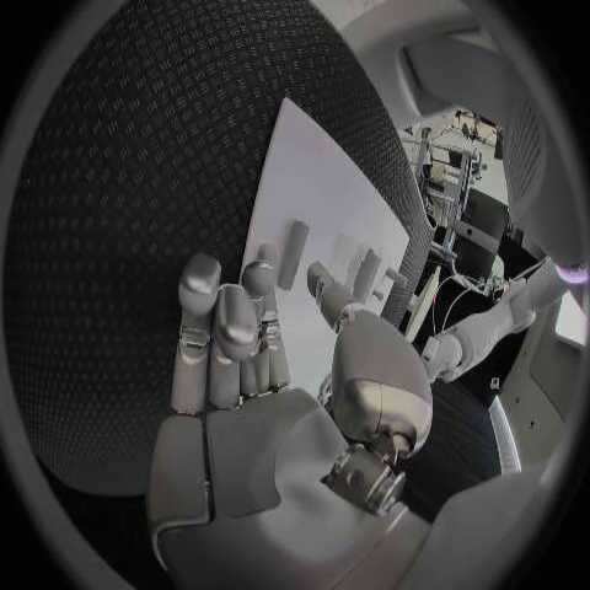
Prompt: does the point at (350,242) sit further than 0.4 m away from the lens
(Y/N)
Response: N.

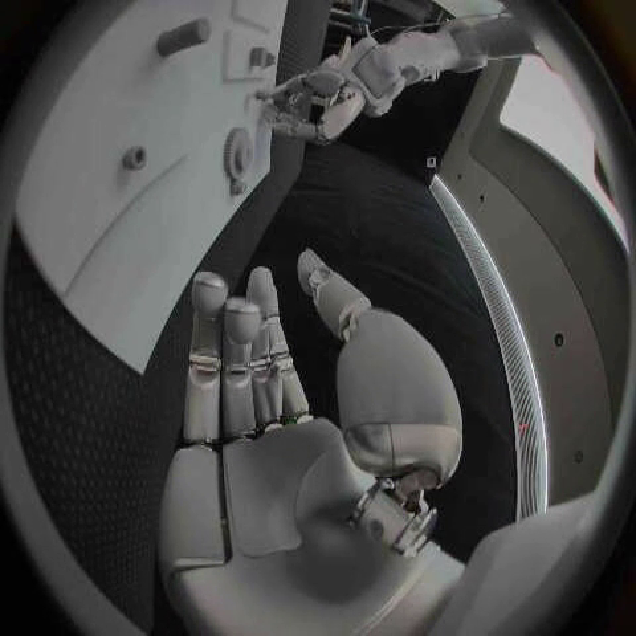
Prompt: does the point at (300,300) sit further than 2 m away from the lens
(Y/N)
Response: N.

